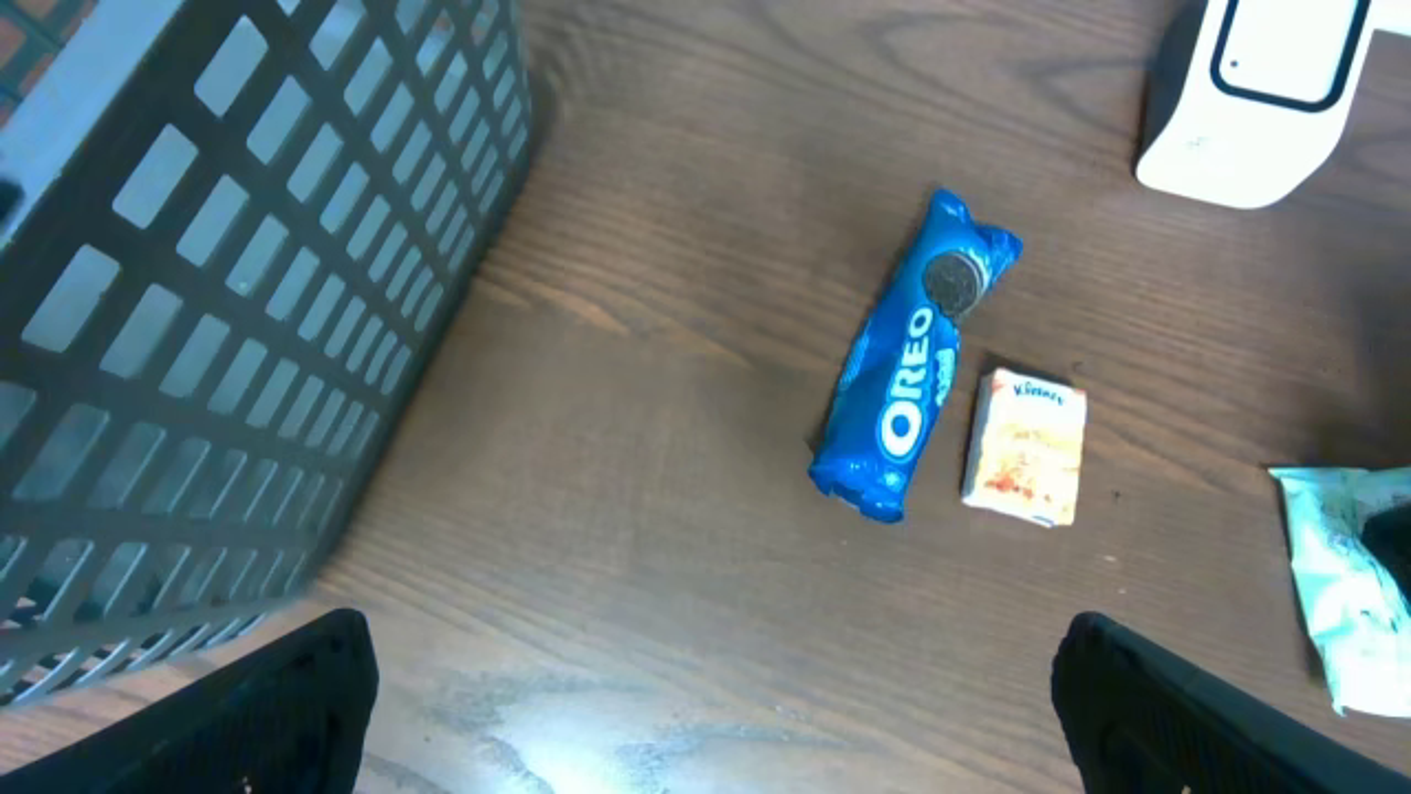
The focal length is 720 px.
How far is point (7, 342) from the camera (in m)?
0.16
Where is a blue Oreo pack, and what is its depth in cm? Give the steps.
Position in the image: (898, 373)
Edges: (863, 333), (953, 374)
Apparent size = √((953 - 863)² + (374 - 333)²) = 99 px
Actual size ≈ 5.6 cm
Distance = focal length × actual size / apparent size = 720 × 5.6 / 99 = 40.7 cm
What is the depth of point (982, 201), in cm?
44.8
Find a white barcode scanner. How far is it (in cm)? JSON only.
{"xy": [1257, 69], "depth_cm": 39.2}
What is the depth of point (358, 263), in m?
0.29
